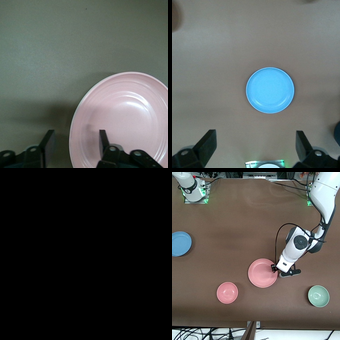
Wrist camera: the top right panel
1. Please tell me the depth of the blue plate near (269, 89) as seen from the camera. Roughly is fine.
57cm
2. Measured from the camera, is the surface at (285, 49) farther than the surface at (200, 107)? (Y/N)
N
3. distance camera the surface at (183, 75)
Roughly is fine.
60cm
4. Camera-to-surface at (239, 60) range? Roughly is fine.
56cm
5. i need the depth for the surface at (234, 162)
Roughly is fine.
68cm
